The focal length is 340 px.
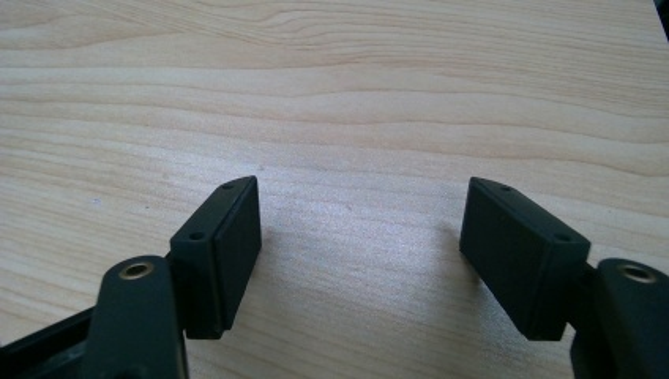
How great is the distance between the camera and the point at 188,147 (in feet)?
0.412

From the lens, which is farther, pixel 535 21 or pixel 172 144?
pixel 535 21

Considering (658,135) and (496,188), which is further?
(658,135)

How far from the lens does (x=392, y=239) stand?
0.110m

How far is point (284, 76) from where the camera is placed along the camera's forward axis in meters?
0.142

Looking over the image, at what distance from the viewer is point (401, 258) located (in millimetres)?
107

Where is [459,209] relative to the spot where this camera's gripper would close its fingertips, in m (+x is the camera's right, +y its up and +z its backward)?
(0.034, 0.000, -0.003)

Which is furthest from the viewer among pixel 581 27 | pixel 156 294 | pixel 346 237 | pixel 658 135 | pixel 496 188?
pixel 581 27

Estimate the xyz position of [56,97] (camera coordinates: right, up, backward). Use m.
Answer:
(-0.112, 0.037, -0.137)

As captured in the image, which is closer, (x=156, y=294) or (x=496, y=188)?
(x=156, y=294)

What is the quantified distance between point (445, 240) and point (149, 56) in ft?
0.468

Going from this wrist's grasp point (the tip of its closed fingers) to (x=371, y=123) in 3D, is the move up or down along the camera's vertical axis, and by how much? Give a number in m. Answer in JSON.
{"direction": "up", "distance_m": 0.032}

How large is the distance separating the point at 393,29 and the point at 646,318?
0.142 m

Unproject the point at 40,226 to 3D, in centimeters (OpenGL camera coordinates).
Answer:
(-9.5, -1.2, -11.1)

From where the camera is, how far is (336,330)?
0.096 m

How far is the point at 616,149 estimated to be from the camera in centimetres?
12.8

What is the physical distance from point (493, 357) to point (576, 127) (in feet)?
0.312

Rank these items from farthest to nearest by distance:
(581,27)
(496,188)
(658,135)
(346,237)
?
1. (581,27)
2. (658,135)
3. (346,237)
4. (496,188)

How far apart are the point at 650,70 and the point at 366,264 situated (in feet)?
0.502

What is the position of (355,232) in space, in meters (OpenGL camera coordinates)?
(0.007, -0.014, -0.111)

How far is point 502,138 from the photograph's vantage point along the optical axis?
0.129 meters

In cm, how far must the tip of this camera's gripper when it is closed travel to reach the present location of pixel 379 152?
2.5

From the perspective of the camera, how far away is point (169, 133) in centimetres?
12.8

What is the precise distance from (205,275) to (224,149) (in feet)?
0.230

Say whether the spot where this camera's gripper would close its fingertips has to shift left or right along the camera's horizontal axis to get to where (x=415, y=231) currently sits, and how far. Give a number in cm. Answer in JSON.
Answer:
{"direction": "right", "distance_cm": 1.8}

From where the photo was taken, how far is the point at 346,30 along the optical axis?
157 mm

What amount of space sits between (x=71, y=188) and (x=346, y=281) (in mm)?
99
